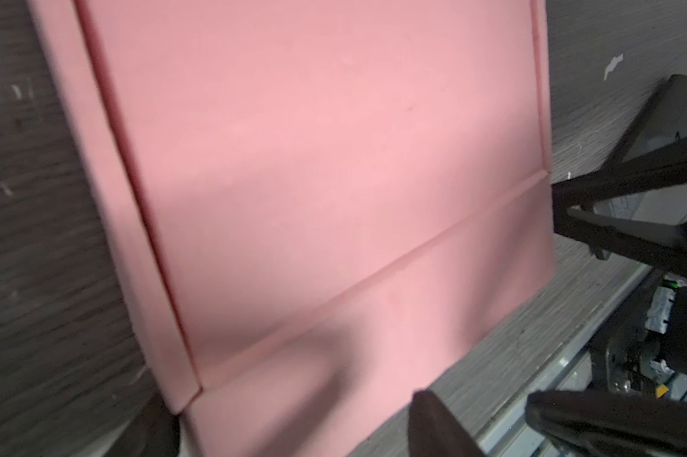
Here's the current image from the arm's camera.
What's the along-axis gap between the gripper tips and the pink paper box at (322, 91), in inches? Something like 1.3 in.
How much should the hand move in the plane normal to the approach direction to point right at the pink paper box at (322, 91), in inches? Go 0.3 in right and 2.5 in up.
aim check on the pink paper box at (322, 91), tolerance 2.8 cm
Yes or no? No.
